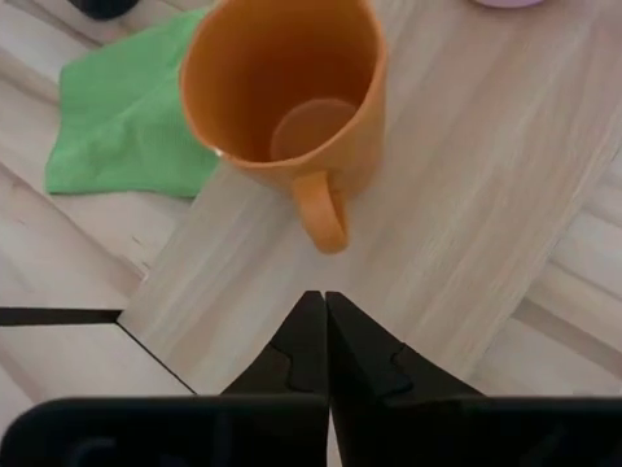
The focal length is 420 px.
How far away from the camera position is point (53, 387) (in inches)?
12.67

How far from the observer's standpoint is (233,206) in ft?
0.874

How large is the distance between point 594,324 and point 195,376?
0.781ft

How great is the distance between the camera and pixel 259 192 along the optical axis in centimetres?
26.4

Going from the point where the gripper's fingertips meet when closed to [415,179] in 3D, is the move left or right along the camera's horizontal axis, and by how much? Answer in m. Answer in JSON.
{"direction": "right", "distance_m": 0.054}

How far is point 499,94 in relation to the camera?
0.791 feet

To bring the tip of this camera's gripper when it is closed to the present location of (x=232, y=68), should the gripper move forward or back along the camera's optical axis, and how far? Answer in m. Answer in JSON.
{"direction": "forward", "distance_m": 0.084}

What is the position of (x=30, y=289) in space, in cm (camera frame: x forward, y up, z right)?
(34.6, -4.8, -24.2)

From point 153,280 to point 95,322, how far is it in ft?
0.141

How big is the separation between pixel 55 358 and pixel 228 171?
21.6 centimetres

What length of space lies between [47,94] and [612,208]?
0.463 metres

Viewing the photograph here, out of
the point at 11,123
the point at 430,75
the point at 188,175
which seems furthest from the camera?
the point at 11,123

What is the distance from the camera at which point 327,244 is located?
175 millimetres

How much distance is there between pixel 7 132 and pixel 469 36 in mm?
409

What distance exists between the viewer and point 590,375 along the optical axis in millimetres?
245

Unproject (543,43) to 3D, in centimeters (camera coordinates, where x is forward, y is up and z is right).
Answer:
(24.1, 10.6, 13.0)

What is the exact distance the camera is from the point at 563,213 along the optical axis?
0.730ft

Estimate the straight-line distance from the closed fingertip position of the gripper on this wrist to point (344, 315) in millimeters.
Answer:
20

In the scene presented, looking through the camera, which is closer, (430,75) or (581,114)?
(581,114)

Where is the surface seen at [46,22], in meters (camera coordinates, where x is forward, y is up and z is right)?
(0.400, 0.208, -0.262)

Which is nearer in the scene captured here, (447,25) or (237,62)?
(237,62)

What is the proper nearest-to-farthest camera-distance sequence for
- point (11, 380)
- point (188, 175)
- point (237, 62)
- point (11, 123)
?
point (237, 62) → point (188, 175) → point (11, 380) → point (11, 123)

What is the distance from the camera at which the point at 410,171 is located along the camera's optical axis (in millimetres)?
244

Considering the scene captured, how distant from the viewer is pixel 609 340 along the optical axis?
24.7cm

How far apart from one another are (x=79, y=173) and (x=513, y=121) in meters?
0.324

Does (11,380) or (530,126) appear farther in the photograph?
(11,380)

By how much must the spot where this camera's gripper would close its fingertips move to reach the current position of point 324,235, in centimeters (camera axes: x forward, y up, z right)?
(6.1, 1.9, 0.0)
